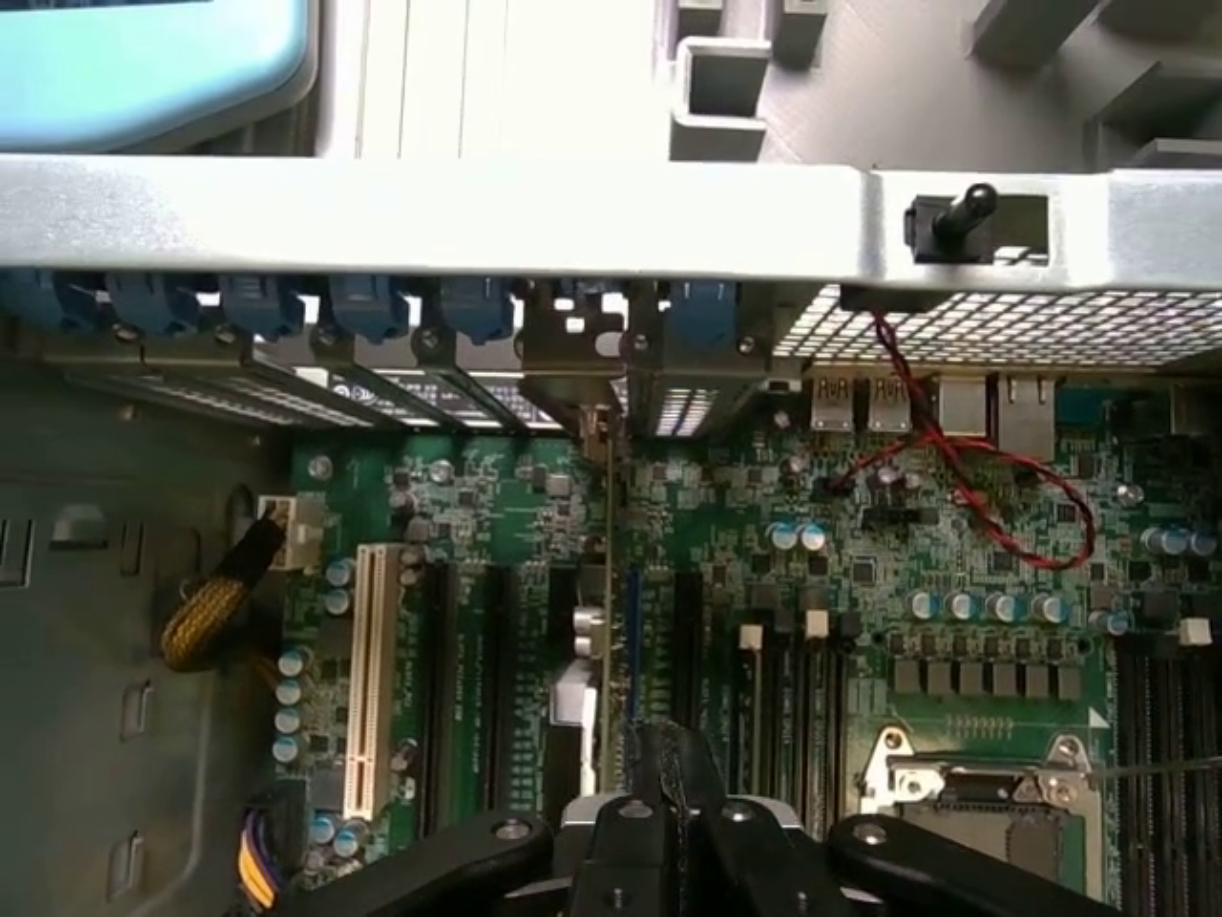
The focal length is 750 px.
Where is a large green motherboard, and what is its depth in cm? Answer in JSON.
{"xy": [808, 621], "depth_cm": 22.8}
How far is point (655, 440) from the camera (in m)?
0.25
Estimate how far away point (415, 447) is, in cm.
25.4
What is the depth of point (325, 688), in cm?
24.8
